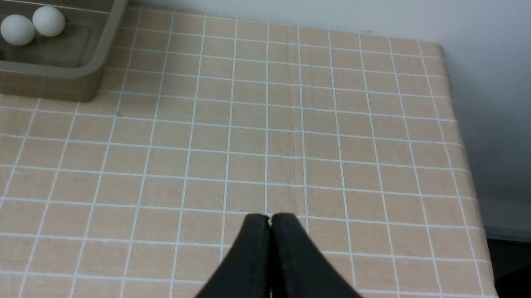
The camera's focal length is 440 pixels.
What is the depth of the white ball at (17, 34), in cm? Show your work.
Real span ≈ 4.0 cm
Endpoints: (17, 14), (17, 45)
Span in the image = 45 - 14 = 31 px
Depth = focal length · real span / span in the image = 440 · 4.0 / 31 = 56.8 cm
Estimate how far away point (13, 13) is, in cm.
62.4
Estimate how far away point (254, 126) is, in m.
0.57
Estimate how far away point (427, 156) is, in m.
0.57
